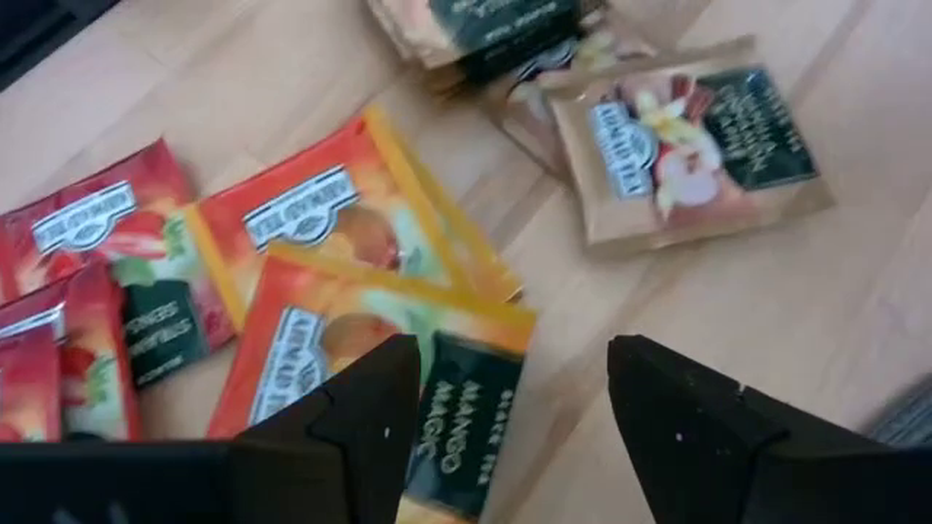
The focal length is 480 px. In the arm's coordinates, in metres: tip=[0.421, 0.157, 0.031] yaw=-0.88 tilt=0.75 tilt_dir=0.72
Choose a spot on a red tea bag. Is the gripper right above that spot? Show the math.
Red tea bag: pixel (31, 405)
Going straight down, the gripper lands at: (511, 354)
Error right in the image ≈ -0.125 m
Error up in the image ≈ -0.011 m
Image right, in the arm's axes = (cos(yaw), sin(yaw)) = (cos(-0.88), sin(-0.88)) = (0.637, -0.771)
Image up, in the arm's axes = (-sin(yaw), cos(yaw)) = (0.771, 0.637)
Move = error right · image right + error up · image up = -0.125 · (0.637, -0.771) + (-0.011) · (0.771, 0.637) = (-0.088, 0.089) m
New position = tip + move = (0.421, 0.157) + (-0.088, 0.089) = (0.333, 0.246) m
Length of the move = √((-0.088)² + 0.089²) = 0.125 m
Lined up (within 0.02 m)? 0.125 ≥ 0.02, so no
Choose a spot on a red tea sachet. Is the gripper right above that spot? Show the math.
Red tea sachet: pixel (108, 220)
Going straight down, the gripper lands at: (511, 354)
Error right in the image ≈ -0.121 m
Error up in the image ≈ 0.043 m
Image right, in the arm's axes = (cos(yaw), sin(yaw)) = (cos(-0.88), sin(-0.88)) = (0.637, -0.771)
Image up, in the arm's axes = (-sin(yaw), cos(yaw)) = (0.771, 0.637)
Move = error right · image right + error up · image up = -0.121 · (0.637, -0.771) + 0.043 · (0.771, 0.637) = (-0.044, 0.121) m
New position = tip + move = (0.421, 0.157) + (-0.044, 0.121) = (0.377, 0.278) m
Length of the move = √((-0.044)² + 0.121²) = 0.129 m
Lined up (within 0.02 m)? 0.129 ≥ 0.02, so no
